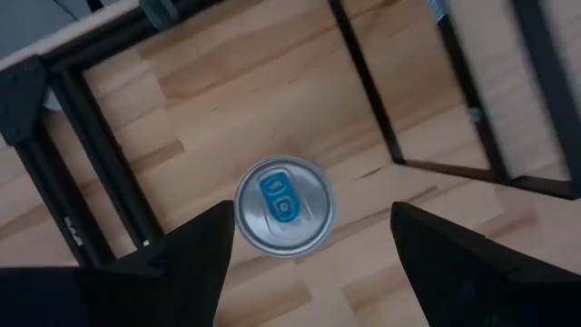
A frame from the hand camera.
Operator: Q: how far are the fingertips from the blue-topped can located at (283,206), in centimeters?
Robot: Roughly 4.0 cm.
